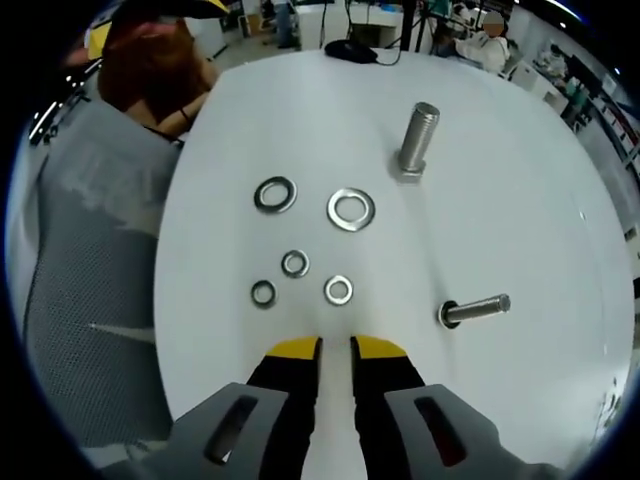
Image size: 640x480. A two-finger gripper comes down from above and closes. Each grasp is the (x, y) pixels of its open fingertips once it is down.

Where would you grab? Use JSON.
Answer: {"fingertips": [[391, 131], [441, 152]]}

